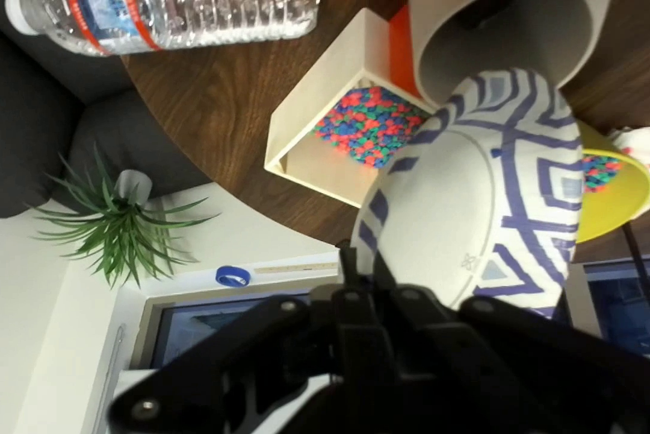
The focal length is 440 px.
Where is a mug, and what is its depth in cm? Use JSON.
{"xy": [525, 44], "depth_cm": 23.9}
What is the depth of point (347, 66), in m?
0.297
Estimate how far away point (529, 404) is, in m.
0.077
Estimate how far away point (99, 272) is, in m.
1.243
